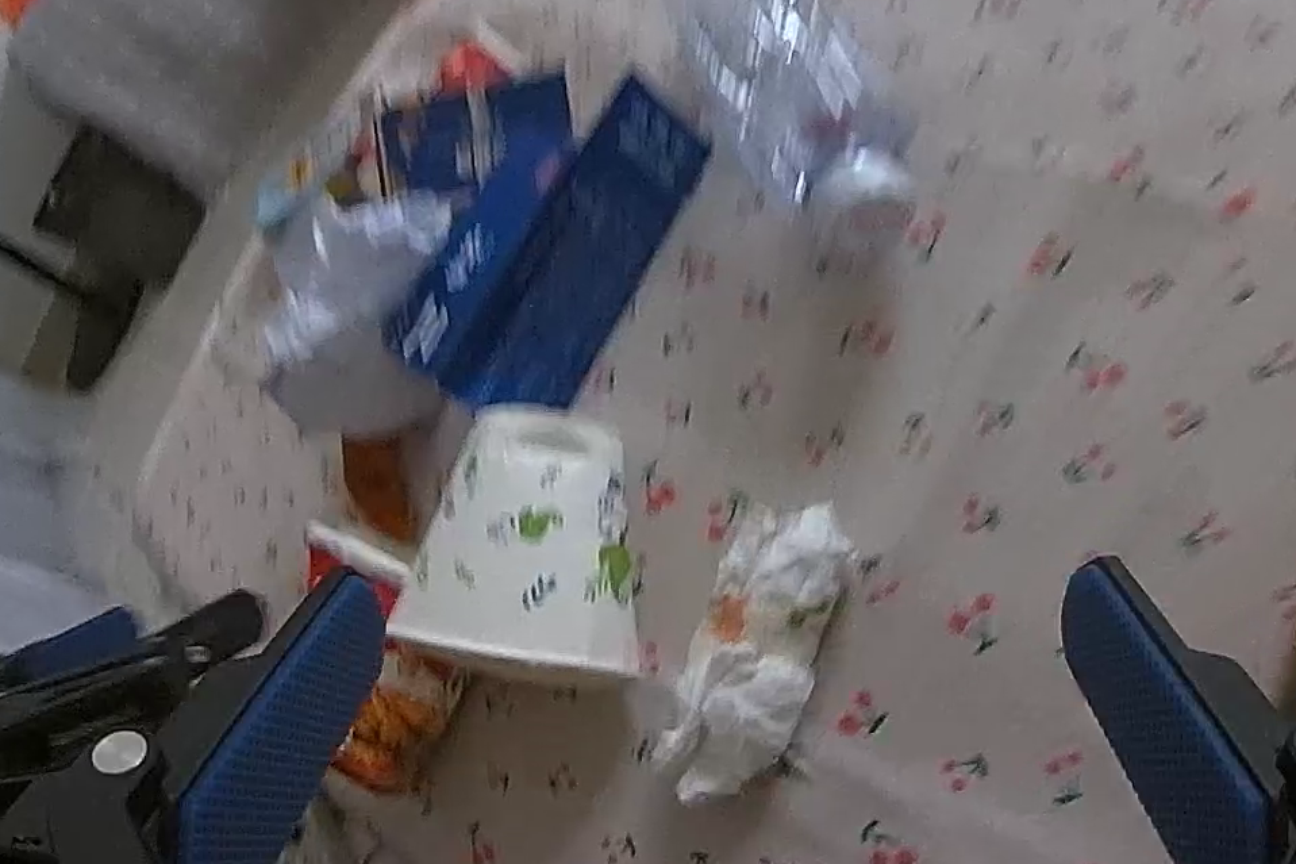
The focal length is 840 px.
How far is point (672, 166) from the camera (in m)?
0.335
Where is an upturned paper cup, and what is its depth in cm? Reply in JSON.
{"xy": [525, 555], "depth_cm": 22.7}
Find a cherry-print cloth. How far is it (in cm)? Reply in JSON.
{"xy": [1080, 394], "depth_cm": 23.2}
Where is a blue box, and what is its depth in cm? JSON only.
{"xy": [550, 257], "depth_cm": 30.8}
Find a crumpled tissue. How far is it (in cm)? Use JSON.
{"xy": [762, 649], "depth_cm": 21.7}
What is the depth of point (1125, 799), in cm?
17.7
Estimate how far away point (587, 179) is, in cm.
31.1
